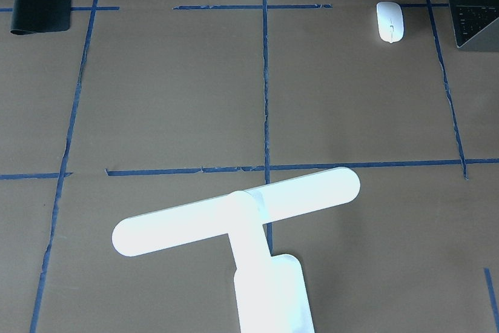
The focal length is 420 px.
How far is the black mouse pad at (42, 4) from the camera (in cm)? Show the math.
Edge pixels: (13, 2), (71, 5)
Physical size ≈ 13.2 cm
Size in pixels = √((71 - 13)² + (5 - 2)²) = 58 px
Depth = focal length · physical size / size in pixels = 420 · 13.2 / 58 = 95.6 cm
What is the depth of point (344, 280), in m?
0.756
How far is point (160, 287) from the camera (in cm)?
73.8
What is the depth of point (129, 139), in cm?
84.6
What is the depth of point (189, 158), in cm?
84.1
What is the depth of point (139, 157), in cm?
83.4
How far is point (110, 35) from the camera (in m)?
0.947
